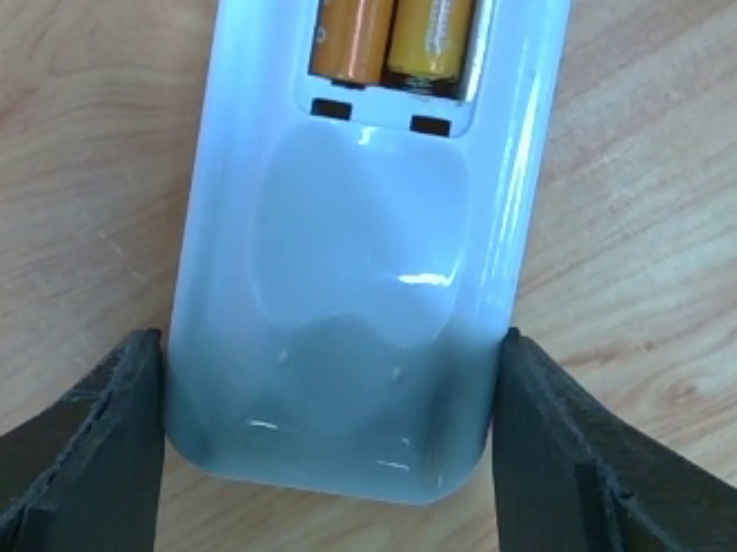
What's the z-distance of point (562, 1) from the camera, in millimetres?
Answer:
About 133 millimetres.
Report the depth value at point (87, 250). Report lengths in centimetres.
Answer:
About 15.0 centimetres.
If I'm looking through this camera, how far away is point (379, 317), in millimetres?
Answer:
Somewhere near 138 millimetres.
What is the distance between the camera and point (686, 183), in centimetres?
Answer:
I'd say 15.4 centimetres.
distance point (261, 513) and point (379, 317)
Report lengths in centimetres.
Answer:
It comes to 4.2 centimetres.
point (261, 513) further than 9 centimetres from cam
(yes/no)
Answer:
yes
